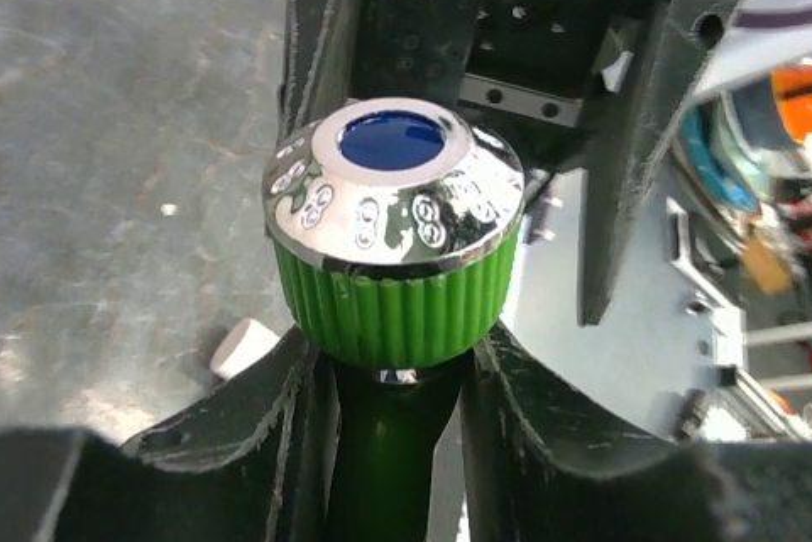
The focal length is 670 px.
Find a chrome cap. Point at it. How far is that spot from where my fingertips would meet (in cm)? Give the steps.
Where the fingertips would meet: at (399, 305), depth: about 14.9 cm
Chrome cap: at (391, 187), depth: about 8.7 cm
Ahead = object depth - fingertip depth = 8.7 - 14.9 = -6.2 cm
Right of the fingertips: about 0.0 cm
Down from the fingertips: about -2.3 cm
Straight-line distance = sqrt(ahead^2 + right^2 + down^2) = sqrt((-6.2)^2 + 0.0^2 + (-2.3)^2) = 6.6 cm
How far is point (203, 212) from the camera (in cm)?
38.1
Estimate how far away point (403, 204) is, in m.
0.086
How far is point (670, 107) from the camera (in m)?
0.173
